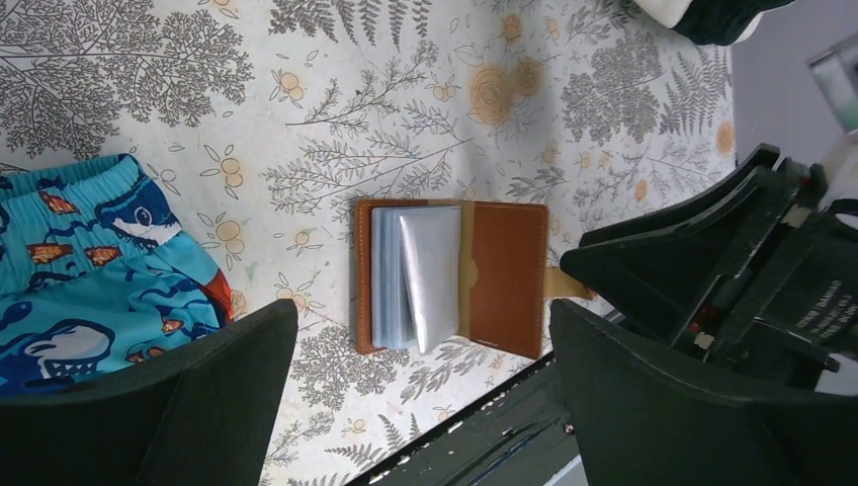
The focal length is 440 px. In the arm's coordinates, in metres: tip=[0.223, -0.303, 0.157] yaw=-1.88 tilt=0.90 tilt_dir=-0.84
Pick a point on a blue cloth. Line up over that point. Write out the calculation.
Blue cloth: at (108, 273)
Going straight down, the gripper lands at: (300, 251)
Gap right in the picture ~ -0.097 m
Gap up in the picture ~ -0.002 m
Picture right, in the arm's axes = (cos(yaw), sin(yaw)) = (cos(-1.88), sin(-1.88)) = (-0.304, -0.953)
Picture up, in the arm's axes = (-sin(yaw), cos(yaw)) = (0.953, -0.304)
Move = gap right * picture right + gap up * picture up = -0.097 * (-0.304, -0.953) + (-0.002) * (0.953, -0.304) = (0.028, 0.093) m
New position = tip + move = (0.223, -0.303) + (0.028, 0.093) = (0.251, -0.210) m
Distance to move = sqrt(0.028**2 + 0.093**2) = 0.097 m
Lined up already (within 0.02 m)? 0.097 >= 0.02, so no
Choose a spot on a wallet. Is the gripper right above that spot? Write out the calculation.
Wallet: at (462, 282)
Going straight down, the gripper lands at: (300, 251)
Gap right in the picture ~ 0.108 m
Gap up in the picture ~ -0.027 m
Picture right, in the arm's axes = (cos(yaw), sin(yaw)) = (cos(-1.88), sin(-1.88)) = (-0.304, -0.953)
Picture up, in the arm's axes = (-sin(yaw), cos(yaw)) = (0.953, -0.304)
Move = gap right * picture right + gap up * picture up = 0.108 * (-0.304, -0.953) + (-0.027) * (0.953, -0.304) = (-0.059, -0.095) m
New position = tip + move = (0.223, -0.303) + (-0.059, -0.095) = (0.164, -0.398) m
Distance to move = sqrt((-0.059)**2 + (-0.095)**2) = 0.112 m
Lined up (within 0.02 m)? 0.112 >= 0.02, so no
